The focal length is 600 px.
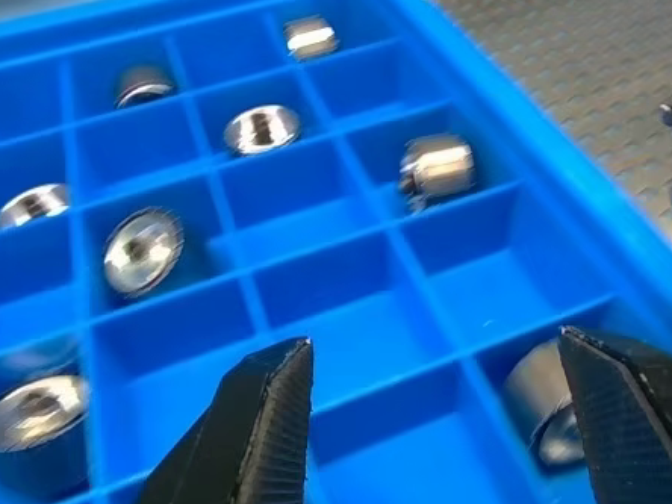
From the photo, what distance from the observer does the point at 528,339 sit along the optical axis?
0.171m

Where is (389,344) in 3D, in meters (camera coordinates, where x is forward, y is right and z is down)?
(0.210, 0.019, 0.033)

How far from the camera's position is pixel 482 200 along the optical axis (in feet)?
0.682

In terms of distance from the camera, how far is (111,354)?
0.653 feet

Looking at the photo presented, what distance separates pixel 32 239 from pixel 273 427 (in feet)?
0.606

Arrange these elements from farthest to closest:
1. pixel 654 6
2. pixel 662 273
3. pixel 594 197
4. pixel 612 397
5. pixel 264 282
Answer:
pixel 654 6
pixel 264 282
pixel 594 197
pixel 662 273
pixel 612 397

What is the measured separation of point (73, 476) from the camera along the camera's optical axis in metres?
0.177

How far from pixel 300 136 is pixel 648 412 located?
226mm

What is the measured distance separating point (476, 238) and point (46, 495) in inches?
6.39

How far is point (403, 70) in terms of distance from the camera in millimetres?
293

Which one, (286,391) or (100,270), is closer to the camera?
(286,391)

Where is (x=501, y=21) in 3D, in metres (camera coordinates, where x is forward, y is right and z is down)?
(0.385, 0.108, -0.150)

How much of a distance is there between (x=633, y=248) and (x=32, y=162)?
0.788ft

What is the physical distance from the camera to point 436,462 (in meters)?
0.181

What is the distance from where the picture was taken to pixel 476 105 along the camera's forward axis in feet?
0.754

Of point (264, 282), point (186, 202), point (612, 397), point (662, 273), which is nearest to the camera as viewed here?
point (612, 397)

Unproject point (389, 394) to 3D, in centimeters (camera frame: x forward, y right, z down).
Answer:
(16.9, 1.5, 4.1)

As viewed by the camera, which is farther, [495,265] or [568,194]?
[495,265]

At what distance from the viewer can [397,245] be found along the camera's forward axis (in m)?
0.201

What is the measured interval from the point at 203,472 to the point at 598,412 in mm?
58

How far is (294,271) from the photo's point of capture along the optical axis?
20.6cm

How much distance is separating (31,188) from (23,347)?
0.105m

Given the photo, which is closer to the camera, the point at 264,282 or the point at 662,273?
the point at 662,273
